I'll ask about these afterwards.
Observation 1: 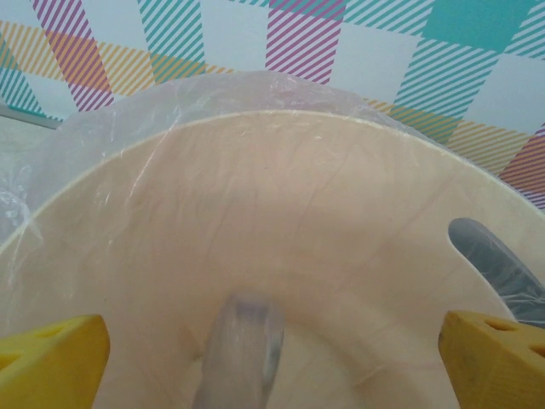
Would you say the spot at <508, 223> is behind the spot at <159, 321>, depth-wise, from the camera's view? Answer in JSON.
{"result": false}
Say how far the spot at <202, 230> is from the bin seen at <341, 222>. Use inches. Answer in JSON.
{"result_in": 4.2}
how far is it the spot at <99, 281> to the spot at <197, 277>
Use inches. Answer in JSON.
{"result_in": 4.2}
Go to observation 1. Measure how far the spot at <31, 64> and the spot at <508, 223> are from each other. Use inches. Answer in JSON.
{"result_in": 27.6}
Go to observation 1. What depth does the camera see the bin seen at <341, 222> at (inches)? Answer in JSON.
{"result_in": 10.2}
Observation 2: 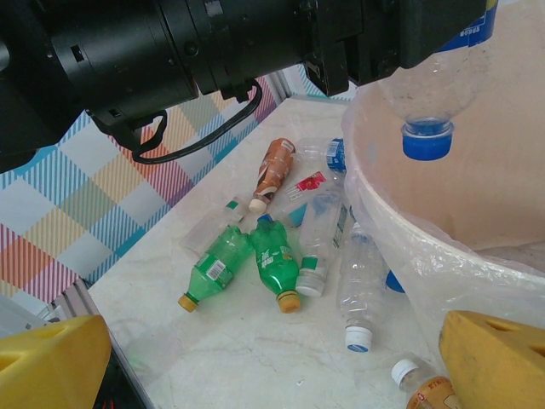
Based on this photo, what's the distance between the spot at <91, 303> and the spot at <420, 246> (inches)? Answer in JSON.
{"result_in": 28.2}
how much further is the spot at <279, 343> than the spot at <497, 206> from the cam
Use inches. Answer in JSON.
{"result_in": 2.8}
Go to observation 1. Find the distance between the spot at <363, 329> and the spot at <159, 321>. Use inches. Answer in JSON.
{"result_in": 7.5}
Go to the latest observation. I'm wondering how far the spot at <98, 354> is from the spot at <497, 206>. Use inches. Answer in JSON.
{"result_in": 17.8}
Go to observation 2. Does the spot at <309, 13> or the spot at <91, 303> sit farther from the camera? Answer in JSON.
{"result": "spot at <91, 303>"}
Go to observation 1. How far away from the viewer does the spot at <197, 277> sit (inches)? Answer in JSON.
{"result_in": 11.4}
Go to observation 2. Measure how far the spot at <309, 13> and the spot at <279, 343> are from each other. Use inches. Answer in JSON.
{"result_in": 17.2}
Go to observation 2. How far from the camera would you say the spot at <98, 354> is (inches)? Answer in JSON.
{"result_in": 3.5}
